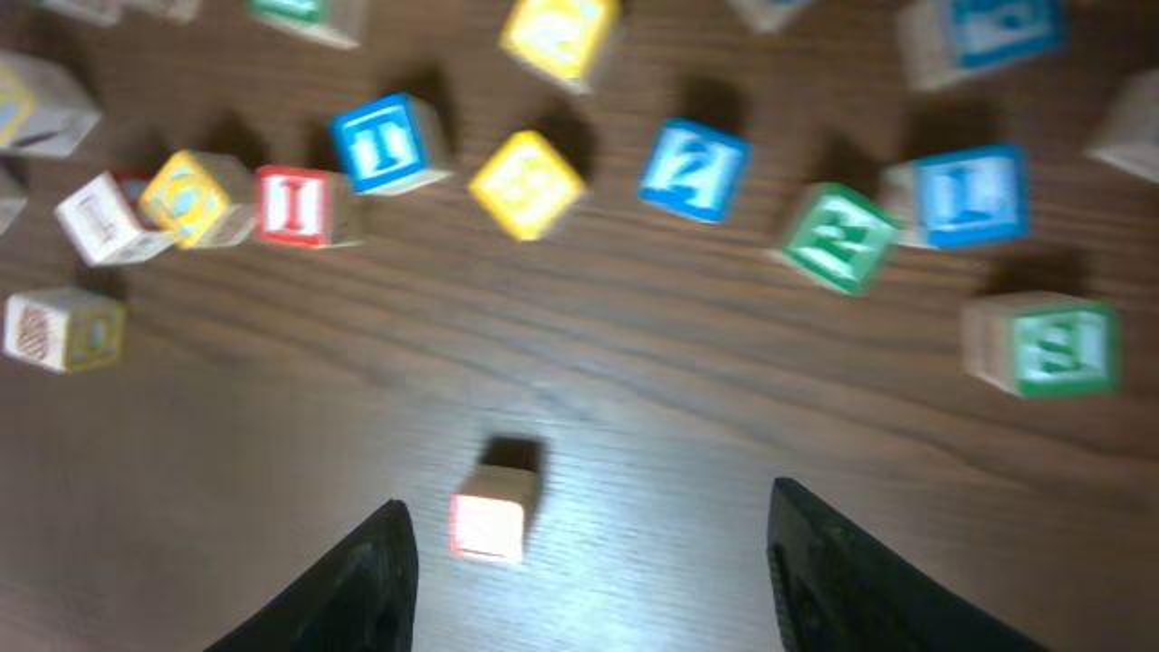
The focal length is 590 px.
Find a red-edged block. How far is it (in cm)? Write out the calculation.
Pixel: (308, 201)
Endpoints: (308, 171), (308, 247)
Size in the image = 247 - 171 = 76 px
Physical size ≈ 3.0 cm
Distance from the camera = focal length × physical size / size in the image = 590 × 3.0 / 76 = 23.3 cm
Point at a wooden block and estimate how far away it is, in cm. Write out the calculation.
Pixel: (200, 192)
Endpoints: (198, 153), (198, 247)
Size in the image = 247 - 153 = 94 px
Physical size ≈ 3.8 cm
Distance from the camera = focal length × physical size / size in the image = 590 × 3.8 / 94 = 23.9 cm
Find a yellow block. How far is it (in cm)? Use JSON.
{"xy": [556, 29], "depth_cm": 20.5}
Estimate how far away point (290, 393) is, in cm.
28.1
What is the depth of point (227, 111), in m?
0.261
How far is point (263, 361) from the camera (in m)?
0.280
